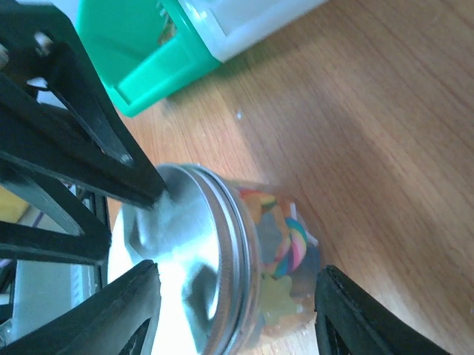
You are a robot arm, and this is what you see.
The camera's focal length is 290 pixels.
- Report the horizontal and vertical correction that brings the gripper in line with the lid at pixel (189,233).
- Left: 1.8 cm, up: 1.0 cm
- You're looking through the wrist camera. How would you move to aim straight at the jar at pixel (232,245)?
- Left: 0.3 cm, up: 1.1 cm
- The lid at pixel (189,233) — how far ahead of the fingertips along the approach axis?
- 1.1 cm
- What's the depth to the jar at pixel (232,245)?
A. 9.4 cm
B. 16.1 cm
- A
